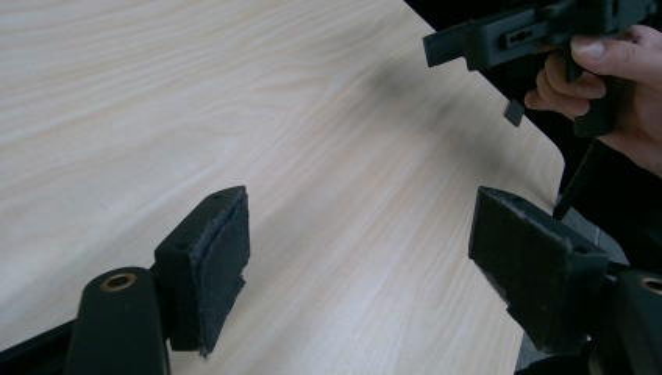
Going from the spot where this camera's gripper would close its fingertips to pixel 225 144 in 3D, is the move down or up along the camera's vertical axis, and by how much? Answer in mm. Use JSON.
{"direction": "up", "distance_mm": 34}

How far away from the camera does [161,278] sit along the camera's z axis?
6.8cm

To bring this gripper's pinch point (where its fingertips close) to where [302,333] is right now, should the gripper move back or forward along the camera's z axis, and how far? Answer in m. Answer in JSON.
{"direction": "forward", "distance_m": 0.060}

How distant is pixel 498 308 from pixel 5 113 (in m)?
0.311

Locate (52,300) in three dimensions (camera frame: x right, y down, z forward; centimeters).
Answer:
(-11.4, 4.6, 13.7)

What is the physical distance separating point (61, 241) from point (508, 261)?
17.4cm

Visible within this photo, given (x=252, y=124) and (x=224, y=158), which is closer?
(x=224, y=158)

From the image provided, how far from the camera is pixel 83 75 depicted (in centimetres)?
18.9

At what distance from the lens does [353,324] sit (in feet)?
0.616

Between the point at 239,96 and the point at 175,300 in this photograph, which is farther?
the point at 239,96

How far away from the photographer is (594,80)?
0.774 feet

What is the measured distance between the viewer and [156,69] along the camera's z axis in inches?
8.34

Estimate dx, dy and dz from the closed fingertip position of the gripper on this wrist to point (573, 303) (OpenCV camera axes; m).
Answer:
(0.035, 0.014, -0.052)

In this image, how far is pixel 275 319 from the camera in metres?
0.171

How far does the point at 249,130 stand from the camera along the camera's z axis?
22.0 cm

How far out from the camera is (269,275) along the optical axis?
18.1cm

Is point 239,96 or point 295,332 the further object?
point 239,96

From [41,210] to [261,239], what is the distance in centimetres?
10.0

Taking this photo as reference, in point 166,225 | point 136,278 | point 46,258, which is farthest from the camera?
point 166,225

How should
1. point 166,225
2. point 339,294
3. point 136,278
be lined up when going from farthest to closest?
point 339,294 → point 166,225 → point 136,278

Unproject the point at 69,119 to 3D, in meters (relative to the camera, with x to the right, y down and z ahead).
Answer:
(-0.135, -0.035, 0.174)

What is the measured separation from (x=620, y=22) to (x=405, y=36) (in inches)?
8.15

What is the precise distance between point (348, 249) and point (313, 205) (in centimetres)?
3.5

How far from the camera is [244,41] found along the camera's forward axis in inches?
10.13

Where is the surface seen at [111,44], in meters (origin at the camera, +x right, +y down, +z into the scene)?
(-0.135, -0.088, 0.206)

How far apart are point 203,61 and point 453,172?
0.215 m

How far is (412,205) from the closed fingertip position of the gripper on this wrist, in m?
0.148
